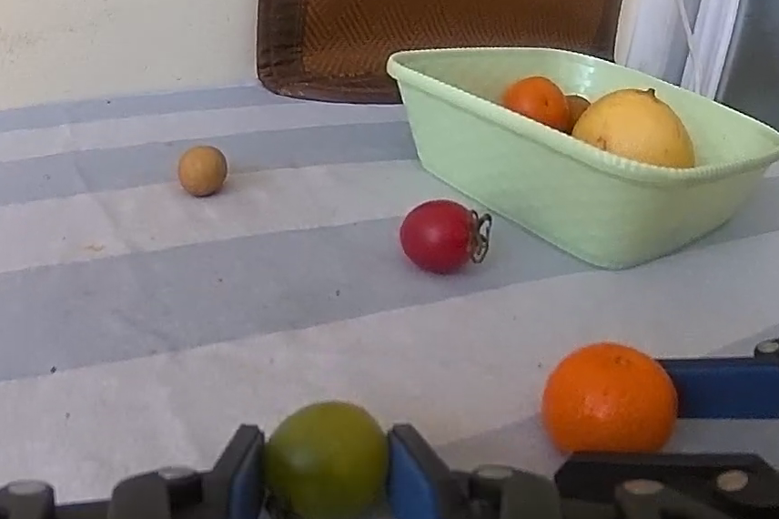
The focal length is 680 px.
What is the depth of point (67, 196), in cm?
29.3
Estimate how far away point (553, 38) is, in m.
0.603
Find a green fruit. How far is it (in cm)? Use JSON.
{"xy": [326, 462], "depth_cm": 14.0}
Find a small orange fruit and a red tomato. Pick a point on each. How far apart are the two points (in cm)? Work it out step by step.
Small orange fruit: at (609, 400), depth ≈ 16.5 cm
Red tomato: at (442, 236), depth ≈ 24.5 cm
Difference across the image ≈ 5.7 cm
Depth difference = 24.5 − 16.5 = 8.0 cm
Straight-line distance = √(difference across the image² + depth difference²) = √(5.7² + 8.0²) = 9.8 cm
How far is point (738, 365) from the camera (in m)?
0.167
